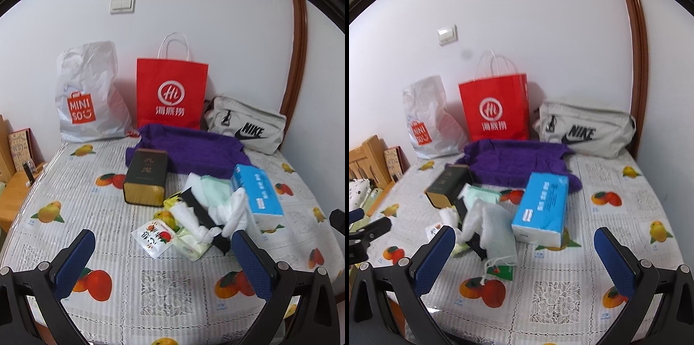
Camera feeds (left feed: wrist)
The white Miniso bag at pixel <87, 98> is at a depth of 38 centimetres.
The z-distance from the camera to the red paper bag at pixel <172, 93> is 49 centimetres.
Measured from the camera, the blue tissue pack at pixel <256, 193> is 31 centimetres away.
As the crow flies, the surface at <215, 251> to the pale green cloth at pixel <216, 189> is 11 centimetres.
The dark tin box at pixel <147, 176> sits 31 centimetres from the camera.
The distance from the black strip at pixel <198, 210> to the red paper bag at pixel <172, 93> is 39 centimetres.
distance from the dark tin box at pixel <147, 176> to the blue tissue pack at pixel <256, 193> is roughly 23 centimetres
